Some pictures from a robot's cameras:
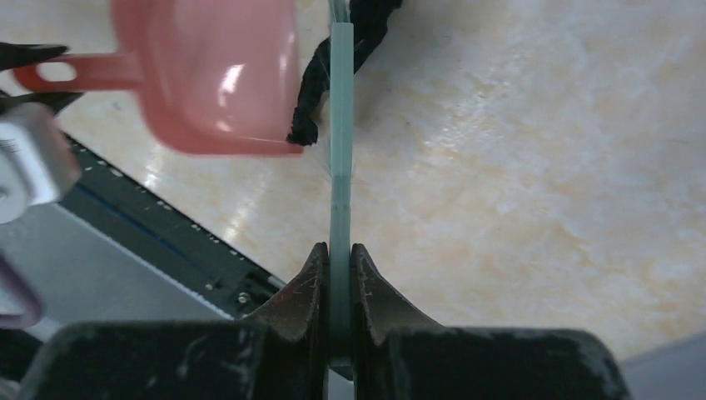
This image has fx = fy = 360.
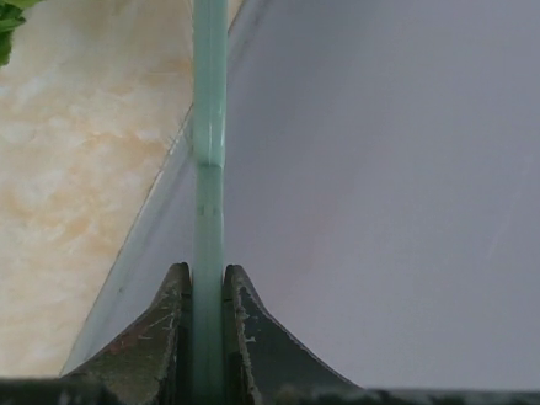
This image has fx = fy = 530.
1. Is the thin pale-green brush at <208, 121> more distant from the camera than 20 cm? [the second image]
No.
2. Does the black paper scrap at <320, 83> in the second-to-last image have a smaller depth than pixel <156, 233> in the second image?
Yes.
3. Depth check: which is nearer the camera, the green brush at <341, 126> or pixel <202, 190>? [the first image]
green brush at <341, 126>
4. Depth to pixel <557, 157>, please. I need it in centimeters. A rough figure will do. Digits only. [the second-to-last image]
26
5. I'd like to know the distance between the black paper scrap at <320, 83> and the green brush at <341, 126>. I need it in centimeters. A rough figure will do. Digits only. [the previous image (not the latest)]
15
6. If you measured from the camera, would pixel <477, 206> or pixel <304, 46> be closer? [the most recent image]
pixel <477, 206>
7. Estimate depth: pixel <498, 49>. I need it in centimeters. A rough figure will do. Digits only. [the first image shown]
24
